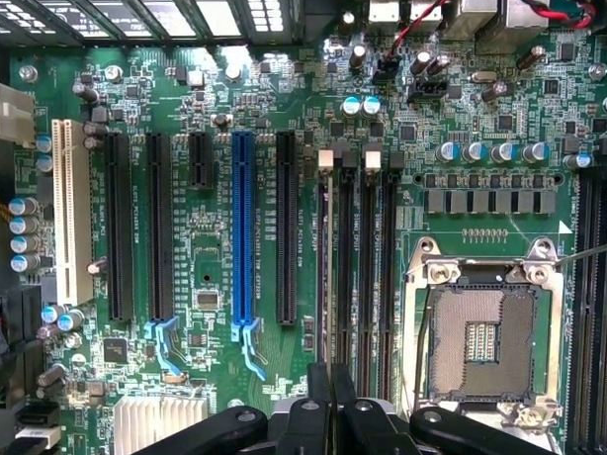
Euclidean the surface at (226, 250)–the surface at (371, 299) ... 7 centimeters.
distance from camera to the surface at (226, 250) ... 19 centimeters.
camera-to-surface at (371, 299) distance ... 19 centimeters.
